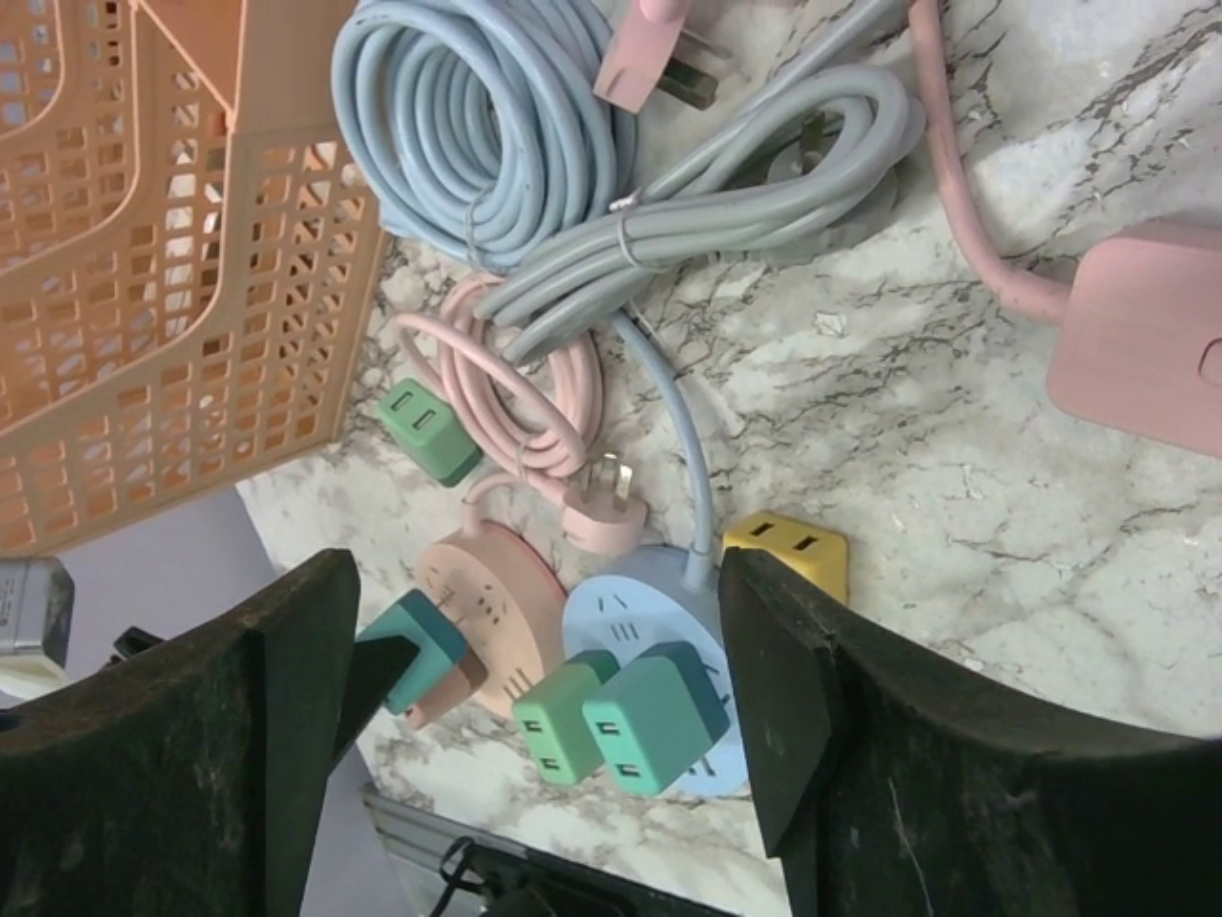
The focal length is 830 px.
Q: Which way in the image would the teal plug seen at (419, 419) need to slide to cover the green adapter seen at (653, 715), right or left?
(A) left (B) right
A: (B)
Q: Would swinging the camera right bring the teal plug closer to the middle of the image?
(A) yes (B) no
A: (B)
Q: Using the usual image convention with the origin at the top-left corner, which has a smaller row index: the green adapter or the teal plug?
(A) the green adapter (B) the teal plug
A: (B)
